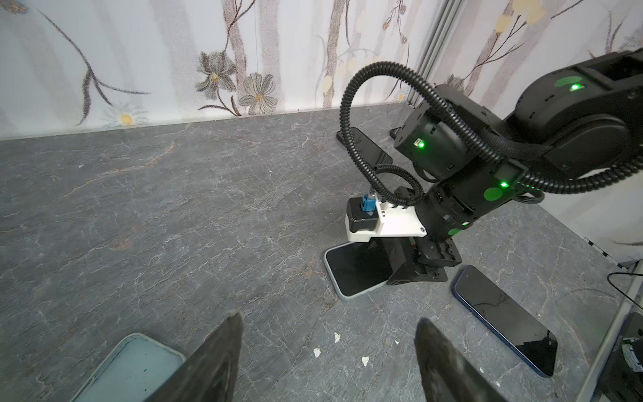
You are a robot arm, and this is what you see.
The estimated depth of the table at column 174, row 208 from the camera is 354 millimeters.
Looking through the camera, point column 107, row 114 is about 458 millimeters away.
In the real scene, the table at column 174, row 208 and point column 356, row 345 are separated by 328 millimeters, point to point.
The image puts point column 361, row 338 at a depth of 287 millimeters.
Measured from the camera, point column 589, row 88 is 162 millimeters away.
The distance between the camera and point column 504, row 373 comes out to 293 millimeters.
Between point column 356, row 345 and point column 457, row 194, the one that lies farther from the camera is point column 356, row 345.
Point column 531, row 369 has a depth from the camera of 303 millimeters.
